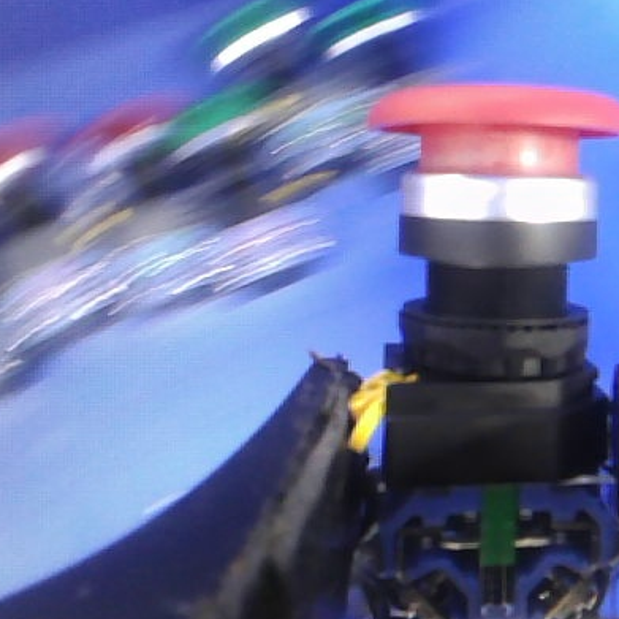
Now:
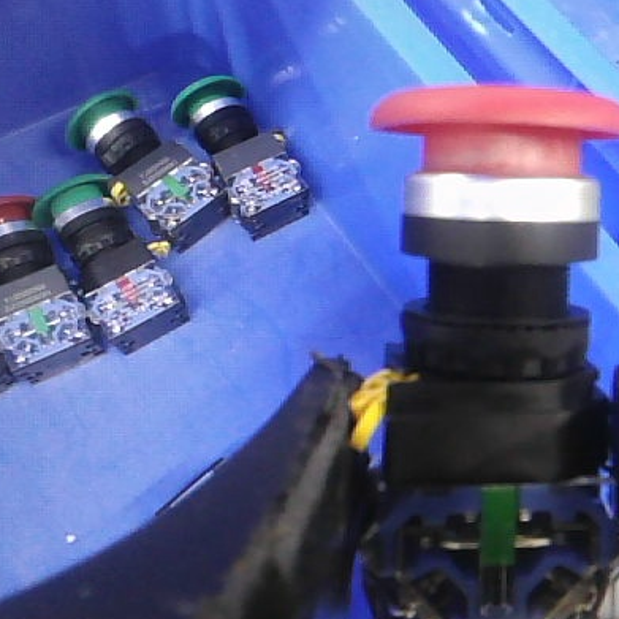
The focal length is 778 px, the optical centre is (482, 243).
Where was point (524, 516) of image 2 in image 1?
moved
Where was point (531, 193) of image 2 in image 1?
moved
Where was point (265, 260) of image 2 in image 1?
[376, 226]
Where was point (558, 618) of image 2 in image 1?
moved
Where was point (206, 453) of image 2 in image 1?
hidden
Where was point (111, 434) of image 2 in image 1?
[201, 400]
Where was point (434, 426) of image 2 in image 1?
moved
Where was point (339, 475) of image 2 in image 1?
on the gripper
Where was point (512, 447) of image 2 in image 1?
moved
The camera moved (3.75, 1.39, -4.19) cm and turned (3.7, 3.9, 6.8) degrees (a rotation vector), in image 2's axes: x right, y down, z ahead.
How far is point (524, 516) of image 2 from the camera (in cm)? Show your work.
Match in image 1: it moved, so can't triangulate
Estimated depth ≈ 10.5 cm
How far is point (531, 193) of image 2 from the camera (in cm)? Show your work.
Match in image 1: it moved, so can't triangulate
Estimated depth ≈ 10.5 cm
